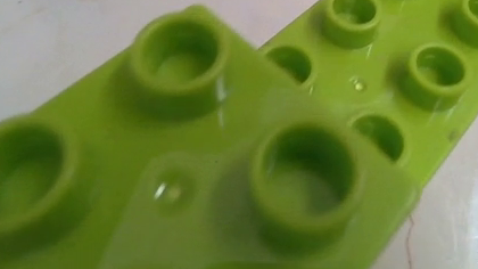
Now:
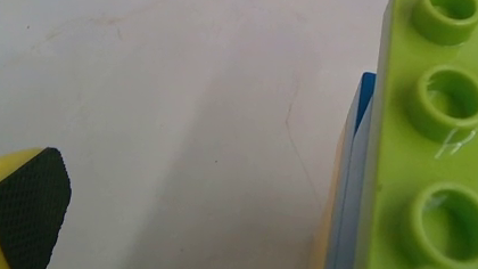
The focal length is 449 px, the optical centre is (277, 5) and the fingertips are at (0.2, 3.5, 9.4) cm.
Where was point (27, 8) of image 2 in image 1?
out of view
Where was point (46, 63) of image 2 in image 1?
[32, 33]
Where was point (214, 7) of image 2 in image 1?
out of view
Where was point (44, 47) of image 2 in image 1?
[32, 19]
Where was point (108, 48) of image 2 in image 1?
[90, 21]
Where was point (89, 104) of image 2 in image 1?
[69, 69]
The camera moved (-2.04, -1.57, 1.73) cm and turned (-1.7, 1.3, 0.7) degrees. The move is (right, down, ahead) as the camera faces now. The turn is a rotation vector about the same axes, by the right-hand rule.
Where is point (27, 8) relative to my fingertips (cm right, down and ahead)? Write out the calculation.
In image 1: out of view, so can't triangulate
Depth by eye ≈ 20.1 cm
Right of the camera = (x - centre x) * depth / focal length = (27 - 277) * 20.1 / 449 = -11.2 cm
Down from the camera = (y - centre y) * depth / focal length = (8 - 5) * 20.1 / 449 = 0.1 cm
From the fingertips = (right, down, depth) - fingertips = (-11.2, 0.1, 20.1) - (0.2, 3.5, 9.4) = (-11.4, -3.4, 10.7) cm
Between the fingers? no
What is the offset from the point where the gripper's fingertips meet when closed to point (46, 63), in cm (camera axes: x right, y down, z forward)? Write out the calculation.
In image 1: (32, 33)
Lens distortion: small
With the camera's turn undone = (32, 33) rotated by (1.7, -1.3, -0.7) degrees = (19, 23)
Shift in y = 23 - 63 = -40 px
Pixels from centre = 23 - 5 = 18 px
Depth = (focal length * move down - pixels from centre * move ahead) / shift = (449 * (-1.57) - 18 * 1.73) / (-40) = (-704.93 - 31.14) / (-40) = -736.07 / (-40) = 18.4 cm
Right of the camera = (x - centre x) * depth / focal length = (46 - 277) * 18.4 / 449 = -9.5 cm
Down from the camera = (y - centre y) * depth / focal length = (63 - 5) * 18.4 / 449 = 2.4 cm
From the fingertips = (right, down, depth) - fingertips = (-9.5, 2.4, 18.4) - (0.2, 3.5, 9.4) = (-9.7, -1.1, 9.0) cm
Between the fingers? no
